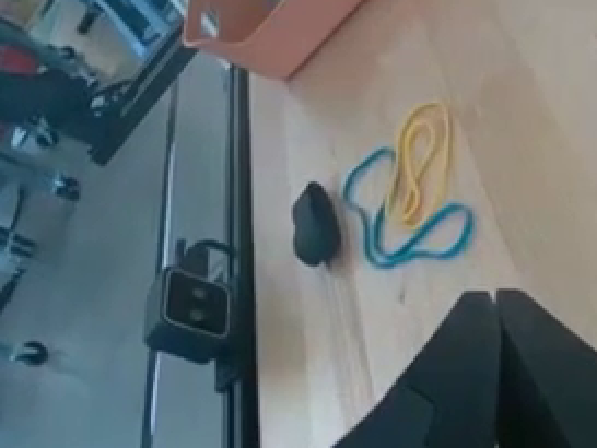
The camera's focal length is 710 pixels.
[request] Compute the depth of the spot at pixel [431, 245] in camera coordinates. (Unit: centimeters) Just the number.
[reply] 35.2
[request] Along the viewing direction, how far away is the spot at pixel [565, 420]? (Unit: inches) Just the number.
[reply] 2.5
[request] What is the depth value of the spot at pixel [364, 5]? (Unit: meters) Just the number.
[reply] 0.528
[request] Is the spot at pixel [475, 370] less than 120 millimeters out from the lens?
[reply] yes
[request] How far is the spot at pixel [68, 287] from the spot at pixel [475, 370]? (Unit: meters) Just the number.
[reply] 4.024
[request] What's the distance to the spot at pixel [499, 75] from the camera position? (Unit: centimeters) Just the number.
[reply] 36.2
